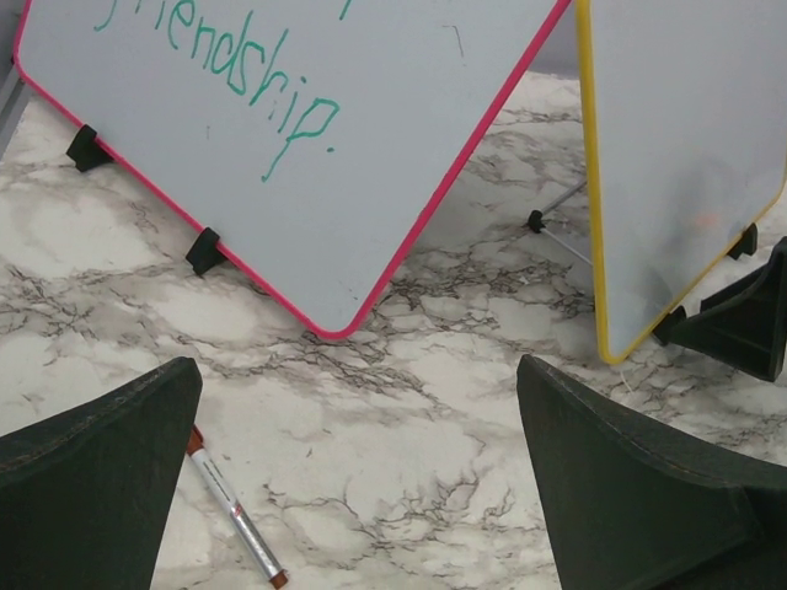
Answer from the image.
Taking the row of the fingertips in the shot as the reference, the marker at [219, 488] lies below it.
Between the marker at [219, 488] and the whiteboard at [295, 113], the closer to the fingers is the marker.
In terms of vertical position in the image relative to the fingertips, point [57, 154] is further up.
